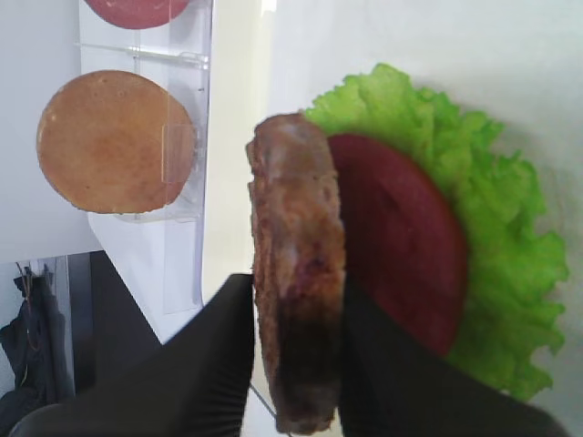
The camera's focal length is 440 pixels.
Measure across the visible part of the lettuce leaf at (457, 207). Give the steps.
Actual size: about 9.0 cm
Edges: (376, 66), (538, 347)
Size in the image = sqrt((538 - 376)^2 + (347 - 66)^2) = 324 px
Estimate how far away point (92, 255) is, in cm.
78.4
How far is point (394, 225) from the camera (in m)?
0.130
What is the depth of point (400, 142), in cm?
13.7
